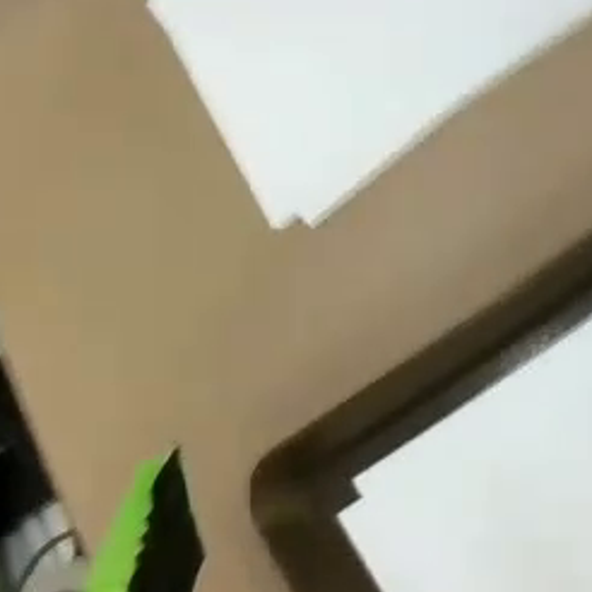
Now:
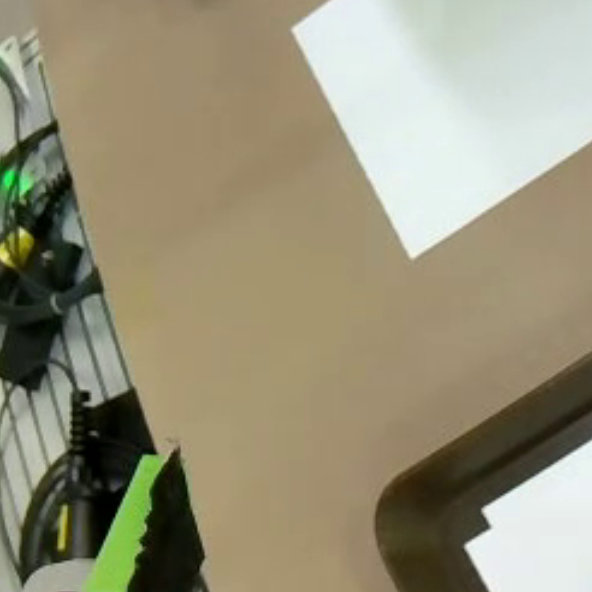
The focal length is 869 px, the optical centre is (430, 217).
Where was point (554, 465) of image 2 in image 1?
[421, 434]
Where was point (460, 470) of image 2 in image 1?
[331, 442]
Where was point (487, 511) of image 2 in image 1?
[357, 481]
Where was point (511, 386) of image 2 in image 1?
[375, 356]
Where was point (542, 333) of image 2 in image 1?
[404, 302]
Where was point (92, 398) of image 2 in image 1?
out of view
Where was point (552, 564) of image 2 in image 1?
[423, 531]
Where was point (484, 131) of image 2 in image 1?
[343, 96]
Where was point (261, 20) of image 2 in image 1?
out of view
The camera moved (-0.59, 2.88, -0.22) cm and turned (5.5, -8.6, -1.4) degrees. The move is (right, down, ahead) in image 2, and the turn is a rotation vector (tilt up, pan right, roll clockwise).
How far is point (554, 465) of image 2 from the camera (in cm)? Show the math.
In image 1: (421, 434)
Lens distortion: too large to triangulate
Depth by eye ≈ 42.5 cm
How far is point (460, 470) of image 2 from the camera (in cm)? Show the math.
In image 1: (331, 442)
Lens distortion: too large to triangulate
Depth by eye ≈ 43.2 cm
